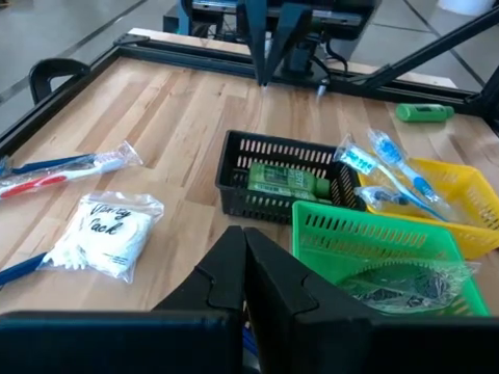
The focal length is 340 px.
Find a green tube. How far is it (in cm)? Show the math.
Location: (411, 112)
Edge pixels: (396, 113), (453, 113)
Size in the image = 453 - 396 = 57 px
Actual size: about 10.8 cm
Depth = focal length * actual size / size in the image = 340 * 10.8 / 57 = 64.4 cm
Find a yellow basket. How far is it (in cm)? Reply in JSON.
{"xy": [460, 182], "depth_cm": 41.2}
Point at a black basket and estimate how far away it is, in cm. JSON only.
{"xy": [248, 149], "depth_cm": 43.4}
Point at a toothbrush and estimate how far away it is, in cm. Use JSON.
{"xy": [356, 157], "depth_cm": 36.8}
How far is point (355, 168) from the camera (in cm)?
37.1
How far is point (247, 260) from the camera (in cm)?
8.7
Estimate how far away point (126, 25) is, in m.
3.440
